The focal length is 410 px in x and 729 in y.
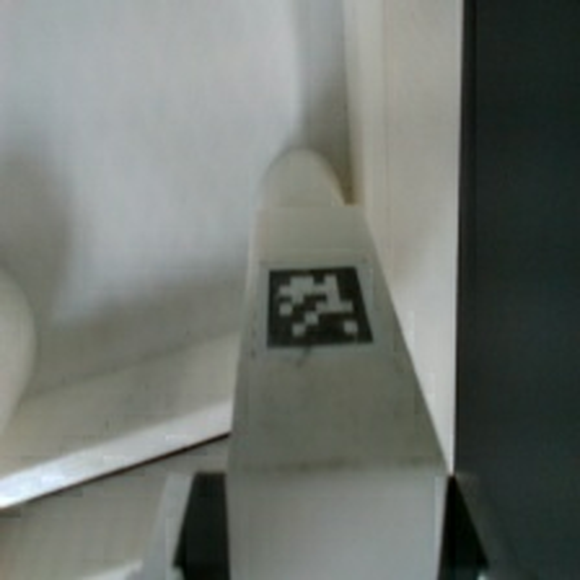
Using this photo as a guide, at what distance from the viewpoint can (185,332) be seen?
15.5cm

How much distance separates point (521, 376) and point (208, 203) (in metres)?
0.136

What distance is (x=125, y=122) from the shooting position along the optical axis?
134mm

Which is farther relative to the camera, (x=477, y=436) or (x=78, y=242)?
(x=477, y=436)

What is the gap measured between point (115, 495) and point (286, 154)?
0.318 feet

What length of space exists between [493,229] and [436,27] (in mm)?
67

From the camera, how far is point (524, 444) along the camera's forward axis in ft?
0.607

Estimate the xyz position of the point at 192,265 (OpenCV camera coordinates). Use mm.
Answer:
(-37, -4, 148)

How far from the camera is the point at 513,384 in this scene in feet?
0.577

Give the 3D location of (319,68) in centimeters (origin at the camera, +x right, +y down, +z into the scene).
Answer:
(0.8, -4.0, 13.4)

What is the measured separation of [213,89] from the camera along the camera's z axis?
0.437 ft

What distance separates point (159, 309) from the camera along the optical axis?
152mm

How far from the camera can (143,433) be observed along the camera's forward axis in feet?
0.462

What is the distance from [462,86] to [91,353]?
0.144 meters

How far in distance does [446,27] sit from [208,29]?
0.070m

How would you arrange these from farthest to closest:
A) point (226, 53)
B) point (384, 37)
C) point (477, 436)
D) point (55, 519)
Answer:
point (477, 436), point (55, 519), point (226, 53), point (384, 37)

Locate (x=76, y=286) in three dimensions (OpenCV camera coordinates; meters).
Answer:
(-0.078, 0.000, 0.147)

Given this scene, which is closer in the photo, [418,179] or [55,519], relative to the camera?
[418,179]

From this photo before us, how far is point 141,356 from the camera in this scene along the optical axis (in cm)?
15.6

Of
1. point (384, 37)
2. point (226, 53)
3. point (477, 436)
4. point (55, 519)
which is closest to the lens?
point (384, 37)

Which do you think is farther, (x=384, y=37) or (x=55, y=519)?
(x=55, y=519)

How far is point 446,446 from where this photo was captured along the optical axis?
0.473ft

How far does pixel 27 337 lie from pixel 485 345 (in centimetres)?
17.7
